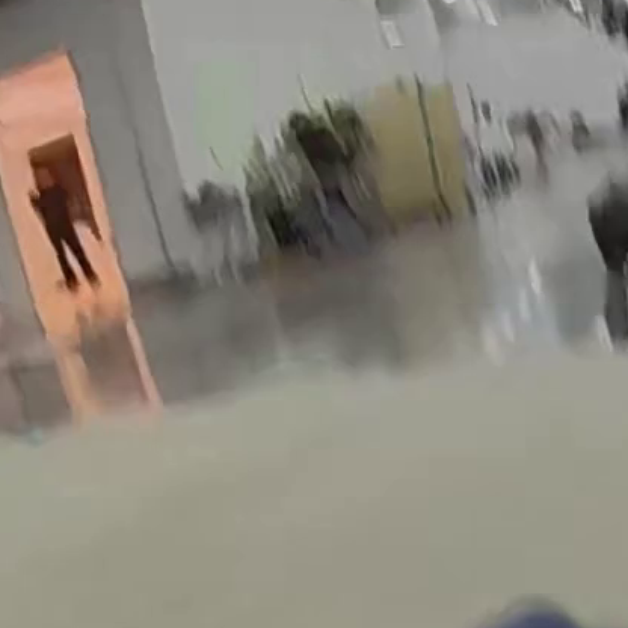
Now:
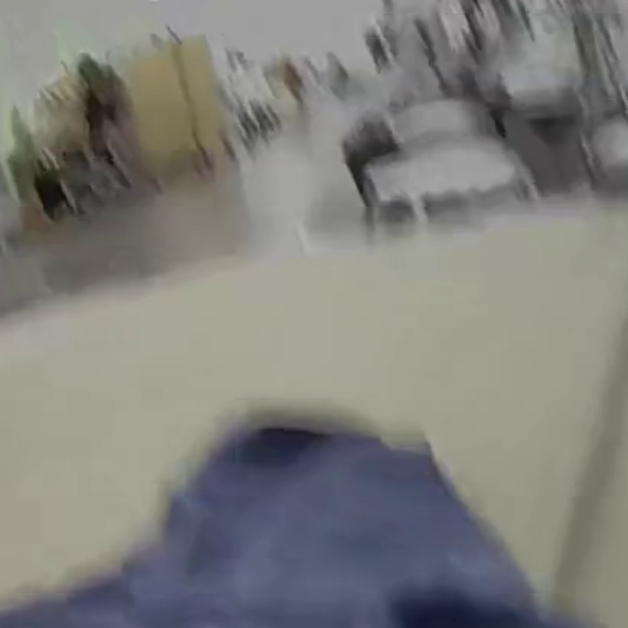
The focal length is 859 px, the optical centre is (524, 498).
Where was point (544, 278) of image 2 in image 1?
out of view
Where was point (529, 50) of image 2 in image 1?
out of view
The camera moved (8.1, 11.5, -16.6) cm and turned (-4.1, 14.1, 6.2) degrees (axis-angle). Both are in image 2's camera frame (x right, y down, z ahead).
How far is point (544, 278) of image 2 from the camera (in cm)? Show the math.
Match in image 1: out of view, so can't triangulate
Depth by eye ≈ 78.3 cm
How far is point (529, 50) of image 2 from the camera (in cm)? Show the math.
Match in image 1: out of view, so can't triangulate
Depth by eye ≈ 488.8 cm
